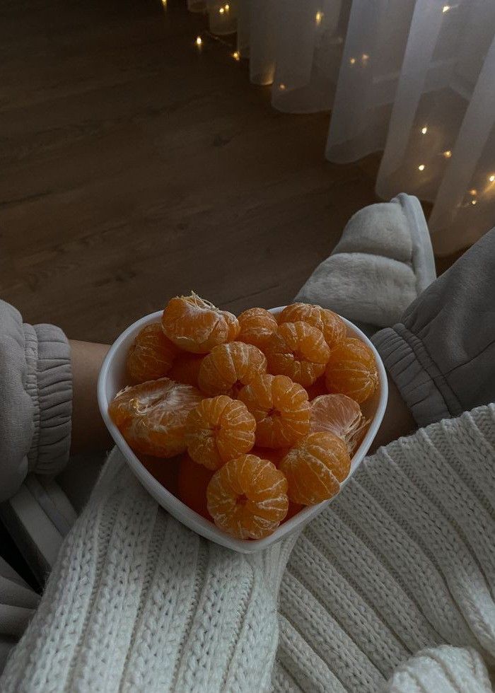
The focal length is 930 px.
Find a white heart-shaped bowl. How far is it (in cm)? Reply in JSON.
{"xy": [176, 505], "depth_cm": 53.1}
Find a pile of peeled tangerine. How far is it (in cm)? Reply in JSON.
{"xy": [247, 408], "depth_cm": 52.7}
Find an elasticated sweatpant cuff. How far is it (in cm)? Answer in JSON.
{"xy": [48, 396], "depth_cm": 66.2}
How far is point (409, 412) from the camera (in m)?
0.712
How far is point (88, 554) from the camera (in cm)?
55.4
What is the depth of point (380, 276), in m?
0.800
